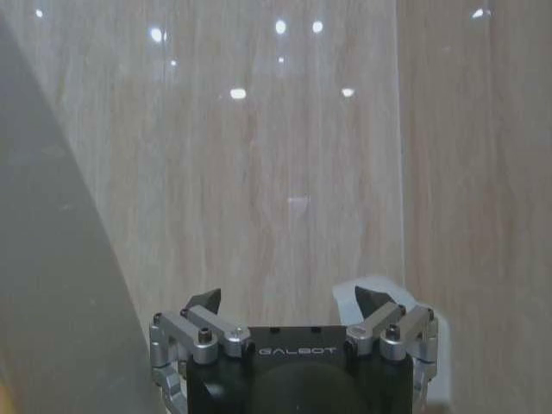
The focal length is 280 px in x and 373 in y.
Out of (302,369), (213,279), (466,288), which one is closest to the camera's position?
(302,369)

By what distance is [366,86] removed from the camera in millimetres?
521

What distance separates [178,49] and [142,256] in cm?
30.2

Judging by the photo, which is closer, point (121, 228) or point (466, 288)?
point (466, 288)

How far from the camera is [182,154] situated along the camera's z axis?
1.716ft

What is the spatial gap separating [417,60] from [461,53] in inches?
4.11

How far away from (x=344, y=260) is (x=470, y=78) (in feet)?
0.89

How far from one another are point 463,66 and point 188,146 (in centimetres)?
43.9

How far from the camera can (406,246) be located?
0.49 m

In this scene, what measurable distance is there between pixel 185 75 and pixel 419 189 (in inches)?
17.49

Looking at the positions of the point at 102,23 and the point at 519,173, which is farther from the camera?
the point at 102,23

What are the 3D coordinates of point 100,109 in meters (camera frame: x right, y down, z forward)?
(-0.334, -0.145, 0.524)

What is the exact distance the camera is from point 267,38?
53.3 centimetres

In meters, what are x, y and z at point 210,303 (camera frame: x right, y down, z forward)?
(-0.042, 0.043, 0.175)

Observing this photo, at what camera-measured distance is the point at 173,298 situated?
0.52 m

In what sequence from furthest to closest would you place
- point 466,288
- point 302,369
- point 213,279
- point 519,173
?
1. point 213,279
2. point 466,288
3. point 519,173
4. point 302,369

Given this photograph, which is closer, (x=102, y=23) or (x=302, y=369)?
(x=302, y=369)

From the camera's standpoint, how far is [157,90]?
52.5 centimetres

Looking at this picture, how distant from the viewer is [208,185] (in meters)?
0.52

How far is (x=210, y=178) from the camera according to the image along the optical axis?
52.0 centimetres

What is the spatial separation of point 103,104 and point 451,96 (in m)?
0.58

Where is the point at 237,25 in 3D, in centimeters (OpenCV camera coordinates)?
(-7.7, -26.8, 53.7)

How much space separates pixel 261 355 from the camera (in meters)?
0.12
